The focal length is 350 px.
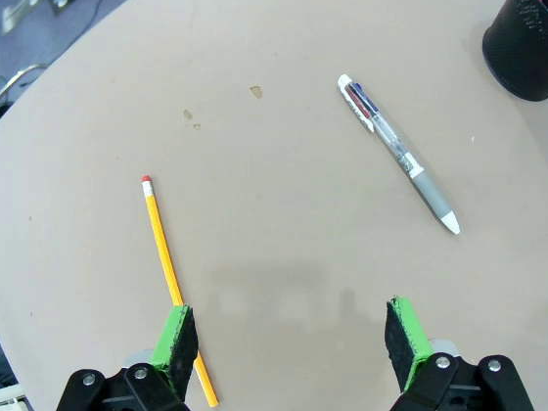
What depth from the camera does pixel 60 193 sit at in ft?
0.947

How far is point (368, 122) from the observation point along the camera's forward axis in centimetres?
24.6

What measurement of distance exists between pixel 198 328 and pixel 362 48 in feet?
0.835

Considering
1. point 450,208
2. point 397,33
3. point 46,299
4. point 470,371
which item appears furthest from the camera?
point 46,299

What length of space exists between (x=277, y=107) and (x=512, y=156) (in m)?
0.189

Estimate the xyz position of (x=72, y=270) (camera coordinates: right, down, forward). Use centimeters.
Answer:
(-17.9, 5.7, 27.7)

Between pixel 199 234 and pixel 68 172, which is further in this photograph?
pixel 68 172

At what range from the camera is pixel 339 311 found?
0.238 meters

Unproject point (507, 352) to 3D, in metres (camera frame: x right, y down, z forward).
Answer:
(0.178, 0.111, 0.211)

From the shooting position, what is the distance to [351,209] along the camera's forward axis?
0.807 feet

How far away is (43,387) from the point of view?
0.268 metres

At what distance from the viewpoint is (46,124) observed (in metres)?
0.303

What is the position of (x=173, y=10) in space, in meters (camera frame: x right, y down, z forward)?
(-0.097, -0.188, 0.296)

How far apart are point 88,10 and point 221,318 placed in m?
1.911

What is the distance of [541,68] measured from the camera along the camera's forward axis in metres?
0.190

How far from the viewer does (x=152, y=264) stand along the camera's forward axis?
26.5cm

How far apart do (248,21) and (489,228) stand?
0.260 meters

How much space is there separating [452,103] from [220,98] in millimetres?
184

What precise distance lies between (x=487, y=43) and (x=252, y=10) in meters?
0.204

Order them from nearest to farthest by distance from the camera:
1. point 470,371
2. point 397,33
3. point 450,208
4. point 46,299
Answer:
point 470,371
point 450,208
point 397,33
point 46,299

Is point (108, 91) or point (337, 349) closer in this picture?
point (337, 349)

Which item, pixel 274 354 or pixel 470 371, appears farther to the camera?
pixel 274 354

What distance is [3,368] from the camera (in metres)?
0.985
